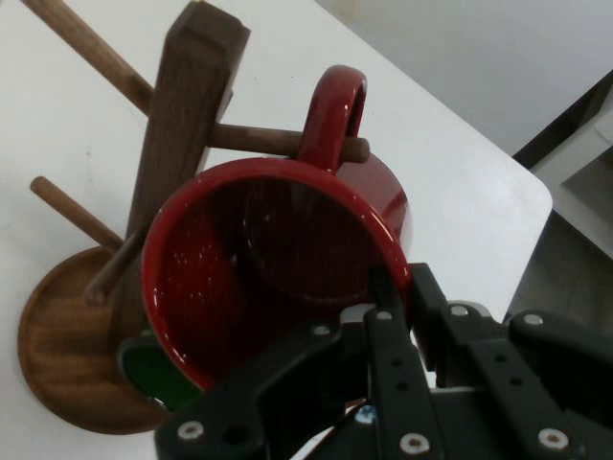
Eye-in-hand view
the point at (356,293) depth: 253 mm
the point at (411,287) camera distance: 181 mm
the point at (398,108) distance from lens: 656 mm
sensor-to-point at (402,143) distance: 633 mm
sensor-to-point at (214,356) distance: 222 mm
